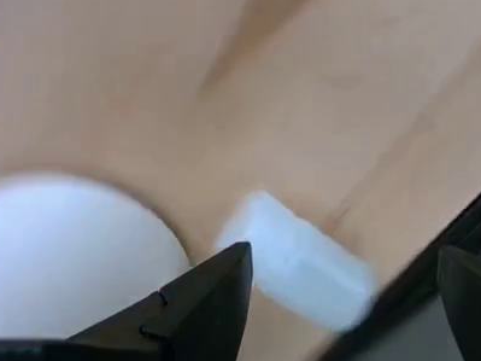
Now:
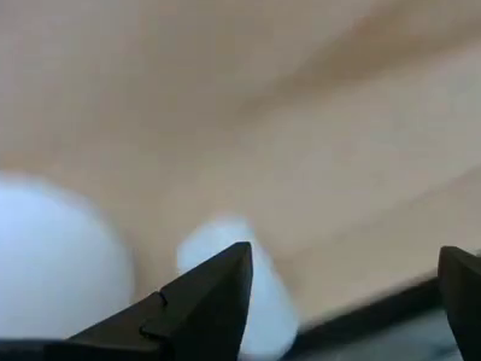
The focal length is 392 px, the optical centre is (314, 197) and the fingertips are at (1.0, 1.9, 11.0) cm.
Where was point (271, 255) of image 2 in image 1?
[313, 222]
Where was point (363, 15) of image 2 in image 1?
out of view
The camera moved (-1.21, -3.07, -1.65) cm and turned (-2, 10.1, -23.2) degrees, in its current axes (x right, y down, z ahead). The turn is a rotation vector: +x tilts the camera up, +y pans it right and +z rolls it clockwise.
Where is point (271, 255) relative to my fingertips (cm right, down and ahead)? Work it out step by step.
Match in image 1: (313, 222)
Lens distortion: small
Corrected for the turn = (313, 222) rotated by (2, -10.1, 23.2) degrees = (238, 193)
Disparity in y = 193 - 255 = -62 px
Pixels from centre = 193 - 197 = -4 px
Depth = (focal length * move down - pixels from centre * move ahead) / disparity = (392 * (-3.07) - (-4) * (-1.65)) / (-62) = (-1203.44 - 6.6) / (-62) = -1210.04 / (-62) = 19.5 cm
Right of the camera = (x - centre x) * depth / focal length = (271 - 314) * 19.5 / 392 = -2.1 cm
Down from the camera = (y - centre y) * depth / focal length = (255 - 197) * 19.5 / 392 = 2.9 cm
Offset = (right, down, depth) - fingertips = (-2.1, 2.9, 19.5) - (1.0, 1.9, 11.0) = (-3.1, 1.0, 8.5) cm
Would closing now pinch that exact spot? no
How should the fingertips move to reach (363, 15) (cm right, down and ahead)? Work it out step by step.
Match in image 1: out of view, so can't triangulate
Estimated depth ~ 13.6 cm
Right of the camera = (x - centre x) * depth / focal length = (363 - 314) * 13.6 / 392 = 1.7 cm
Down from the camera = (y - centre y) * depth / focal length = (15 - 197) * 13.6 / 392 = -6.3 cm
Offset = (right, down, depth) - fingertips = (1.7, -6.3, 13.6) - (1.0, 1.9, 11.0) = (0.7, -8.2, 2.6) cm
Would closing now pinch that exact spot? no
